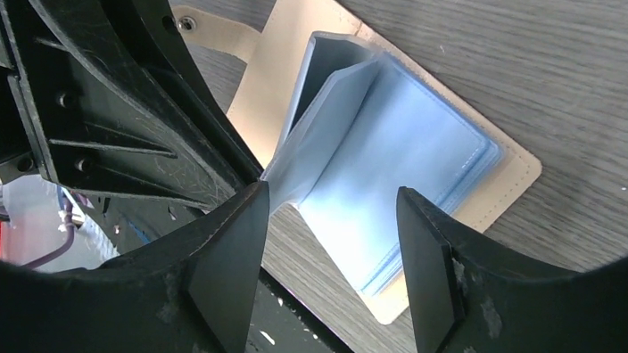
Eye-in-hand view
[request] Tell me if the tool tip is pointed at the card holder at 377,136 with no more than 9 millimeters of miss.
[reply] no
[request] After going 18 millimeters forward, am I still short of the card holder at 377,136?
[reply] yes
